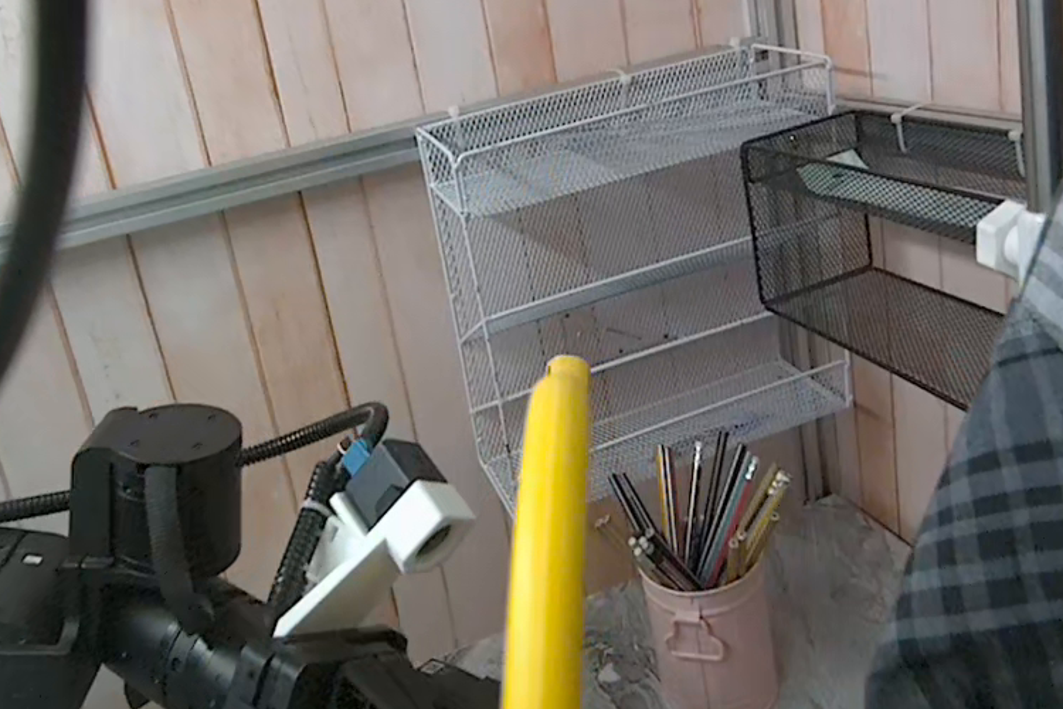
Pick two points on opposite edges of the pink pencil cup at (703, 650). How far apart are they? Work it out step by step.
Physical size: about 9.0 cm
Opposite edges: (656, 657), (772, 640)
Size in the image = sqrt((772 - 656)^2 + (657 - 640)^2) = 117 px
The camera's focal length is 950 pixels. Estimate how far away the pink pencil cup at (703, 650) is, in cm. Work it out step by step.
Distance = focal length * physical size / size in the image = 950 * 9.0 / 117 = 73.1 cm
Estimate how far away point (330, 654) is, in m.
0.381
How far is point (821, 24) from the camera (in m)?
0.875
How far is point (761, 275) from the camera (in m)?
0.779
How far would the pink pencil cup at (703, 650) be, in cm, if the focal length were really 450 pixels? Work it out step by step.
Distance = focal length * physical size / size in the image = 450 * 9.0 / 117 = 34.6 cm
